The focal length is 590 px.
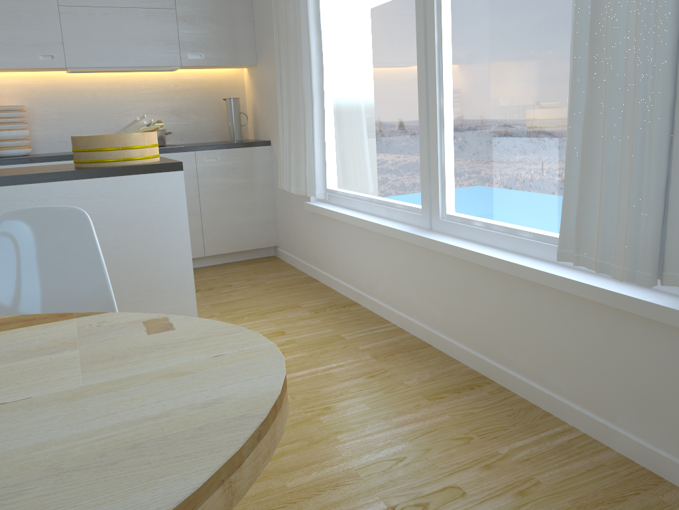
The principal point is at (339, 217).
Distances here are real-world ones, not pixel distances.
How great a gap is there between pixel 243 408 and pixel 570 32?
5.70 ft

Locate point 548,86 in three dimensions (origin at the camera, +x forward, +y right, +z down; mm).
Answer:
(2103, 747, -470)

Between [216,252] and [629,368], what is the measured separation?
3.33m

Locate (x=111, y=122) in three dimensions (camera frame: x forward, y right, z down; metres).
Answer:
(4.67, -1.81, -0.76)

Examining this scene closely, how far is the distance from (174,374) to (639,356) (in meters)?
1.46

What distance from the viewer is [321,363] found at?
269 centimetres

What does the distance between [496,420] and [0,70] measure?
3.96m

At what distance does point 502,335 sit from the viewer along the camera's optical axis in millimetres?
2354

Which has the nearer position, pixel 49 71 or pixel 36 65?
pixel 36 65

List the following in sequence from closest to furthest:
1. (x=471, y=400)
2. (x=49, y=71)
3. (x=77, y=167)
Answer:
(x=471, y=400), (x=77, y=167), (x=49, y=71)

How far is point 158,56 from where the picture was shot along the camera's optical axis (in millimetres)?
4391

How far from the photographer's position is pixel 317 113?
359 centimetres

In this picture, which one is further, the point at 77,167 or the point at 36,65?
the point at 36,65

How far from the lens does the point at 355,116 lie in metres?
3.48

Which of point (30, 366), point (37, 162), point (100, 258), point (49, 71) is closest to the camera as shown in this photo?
point (30, 366)

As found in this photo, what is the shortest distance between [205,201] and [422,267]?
221 cm

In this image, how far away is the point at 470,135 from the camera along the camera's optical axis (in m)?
2.53

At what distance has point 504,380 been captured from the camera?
237 centimetres

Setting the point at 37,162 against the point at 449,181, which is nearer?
the point at 449,181

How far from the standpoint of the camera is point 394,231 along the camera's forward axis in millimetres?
2945

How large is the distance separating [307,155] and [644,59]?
2382 millimetres

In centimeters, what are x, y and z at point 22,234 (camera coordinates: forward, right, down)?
(170, -92, 5)

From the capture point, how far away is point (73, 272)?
1701mm
